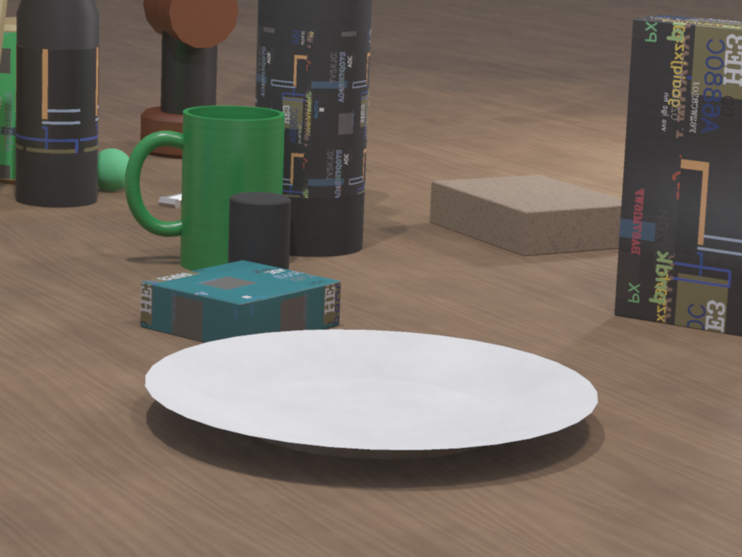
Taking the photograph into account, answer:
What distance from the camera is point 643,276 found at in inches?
52.53

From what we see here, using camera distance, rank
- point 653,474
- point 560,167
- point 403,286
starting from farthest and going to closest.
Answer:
point 560,167
point 403,286
point 653,474

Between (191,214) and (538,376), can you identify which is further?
(191,214)

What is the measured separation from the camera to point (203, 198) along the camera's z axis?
55.55 inches

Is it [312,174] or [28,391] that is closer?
[28,391]

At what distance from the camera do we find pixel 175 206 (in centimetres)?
163.2

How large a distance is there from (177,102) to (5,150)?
0.665ft

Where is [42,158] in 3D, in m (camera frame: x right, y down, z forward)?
(-0.238, -0.087, 1.610)

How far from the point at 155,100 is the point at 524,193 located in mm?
695

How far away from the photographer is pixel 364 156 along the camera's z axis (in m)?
1.496

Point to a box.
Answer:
(527, 214)

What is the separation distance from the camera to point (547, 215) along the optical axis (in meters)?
1.514

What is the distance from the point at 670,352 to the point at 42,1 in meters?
0.573

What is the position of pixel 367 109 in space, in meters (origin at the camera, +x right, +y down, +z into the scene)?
(-0.003, -0.113, 1.492)

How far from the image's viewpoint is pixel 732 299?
1307 mm

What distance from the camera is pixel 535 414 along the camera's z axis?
1.088 meters

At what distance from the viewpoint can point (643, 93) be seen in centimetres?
131.4

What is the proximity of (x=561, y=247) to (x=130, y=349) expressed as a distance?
0.405 meters

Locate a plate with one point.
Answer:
[371,392]
